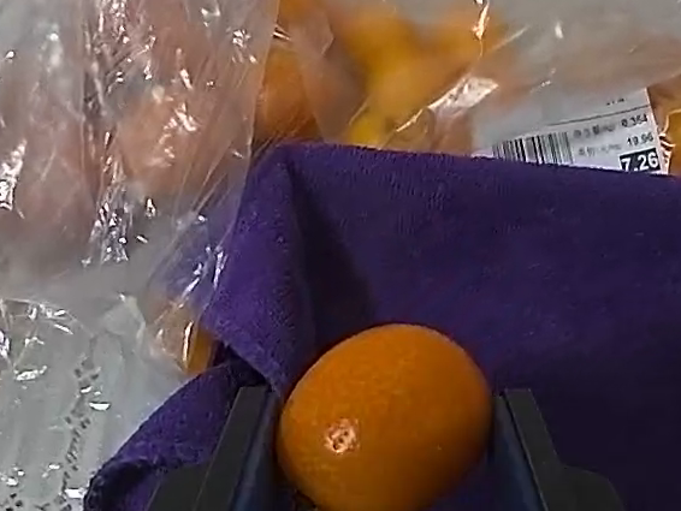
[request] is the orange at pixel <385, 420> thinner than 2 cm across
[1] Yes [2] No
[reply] 2
